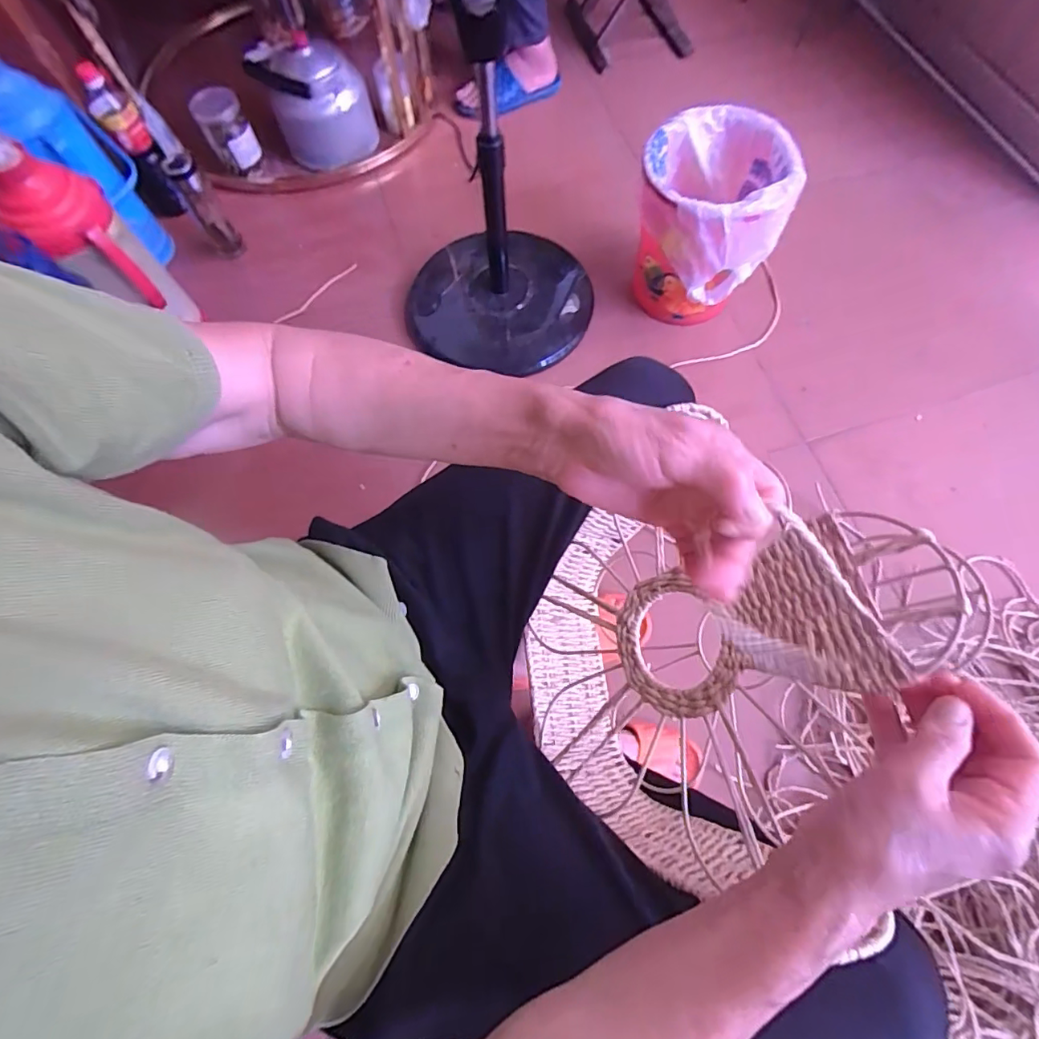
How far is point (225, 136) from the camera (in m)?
1.076
